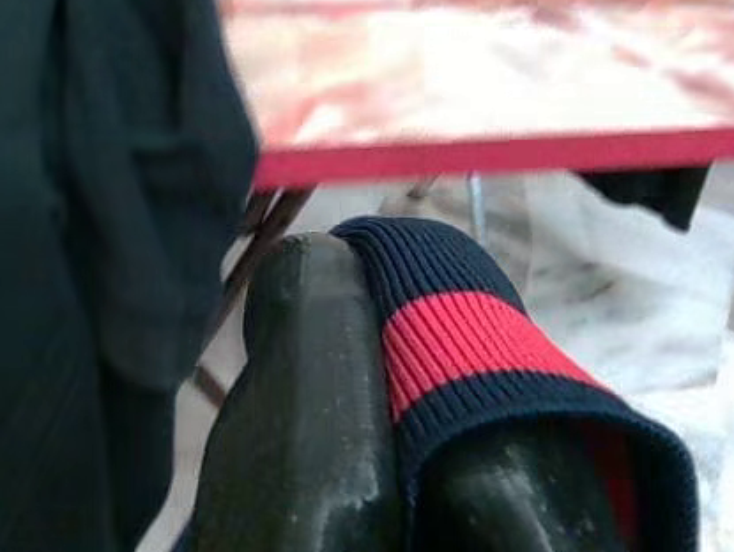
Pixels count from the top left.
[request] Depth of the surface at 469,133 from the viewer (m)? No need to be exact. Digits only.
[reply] 0.26
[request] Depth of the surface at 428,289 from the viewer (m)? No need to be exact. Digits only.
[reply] 0.07
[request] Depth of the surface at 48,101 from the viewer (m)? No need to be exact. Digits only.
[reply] 0.22
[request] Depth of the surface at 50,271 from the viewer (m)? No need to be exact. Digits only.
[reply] 0.21
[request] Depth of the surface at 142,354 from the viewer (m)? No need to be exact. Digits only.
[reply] 0.23
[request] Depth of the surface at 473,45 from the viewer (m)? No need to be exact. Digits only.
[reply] 0.31
